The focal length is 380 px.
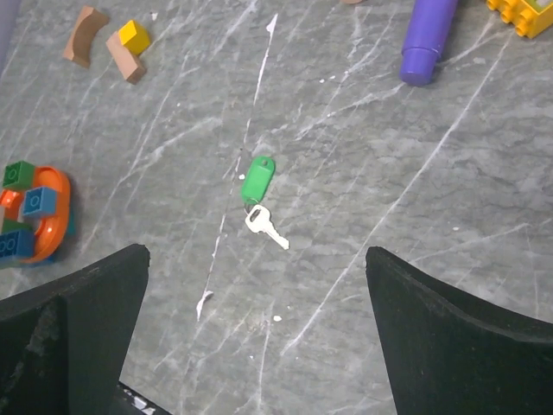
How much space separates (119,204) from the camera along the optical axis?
453 millimetres

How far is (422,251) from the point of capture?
0.989 ft

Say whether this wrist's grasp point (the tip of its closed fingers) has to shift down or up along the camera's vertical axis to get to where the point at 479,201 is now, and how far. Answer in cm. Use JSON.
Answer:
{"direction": "up", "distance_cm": 2.2}

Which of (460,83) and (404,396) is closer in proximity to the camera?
(404,396)

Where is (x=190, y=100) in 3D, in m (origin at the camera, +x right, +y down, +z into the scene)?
(-0.098, -0.122, 0.426)

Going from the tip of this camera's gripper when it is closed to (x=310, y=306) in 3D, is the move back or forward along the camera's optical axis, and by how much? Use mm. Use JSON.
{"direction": "forward", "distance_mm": 186}

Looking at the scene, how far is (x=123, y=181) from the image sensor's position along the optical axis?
455 millimetres

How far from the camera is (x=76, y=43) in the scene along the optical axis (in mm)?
500

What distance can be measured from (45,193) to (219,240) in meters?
0.234

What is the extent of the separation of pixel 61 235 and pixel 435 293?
1.569ft

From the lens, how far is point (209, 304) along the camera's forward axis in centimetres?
38.0

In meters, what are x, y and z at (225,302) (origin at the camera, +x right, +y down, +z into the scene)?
(-0.050, 0.094, 0.372)

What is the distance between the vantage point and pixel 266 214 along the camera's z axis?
36.5 cm

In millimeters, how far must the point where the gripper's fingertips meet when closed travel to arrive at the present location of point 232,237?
233

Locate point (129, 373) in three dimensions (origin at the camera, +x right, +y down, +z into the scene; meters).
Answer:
(-0.164, 0.184, 0.413)

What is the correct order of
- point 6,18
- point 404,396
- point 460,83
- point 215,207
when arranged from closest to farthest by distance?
1. point 404,396
2. point 460,83
3. point 215,207
4. point 6,18

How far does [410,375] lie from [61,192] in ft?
1.575

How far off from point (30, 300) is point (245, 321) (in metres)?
0.289

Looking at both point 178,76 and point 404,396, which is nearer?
point 404,396

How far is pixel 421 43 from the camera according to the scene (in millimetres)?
296

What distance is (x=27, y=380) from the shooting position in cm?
7.5

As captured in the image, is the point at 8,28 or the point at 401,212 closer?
the point at 401,212

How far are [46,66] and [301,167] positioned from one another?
460mm

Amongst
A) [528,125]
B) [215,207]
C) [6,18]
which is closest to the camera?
[528,125]

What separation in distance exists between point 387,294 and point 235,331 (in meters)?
0.269

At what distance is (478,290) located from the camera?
28.2 cm

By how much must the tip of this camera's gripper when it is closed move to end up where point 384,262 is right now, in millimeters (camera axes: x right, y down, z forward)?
(44, 0, -23)
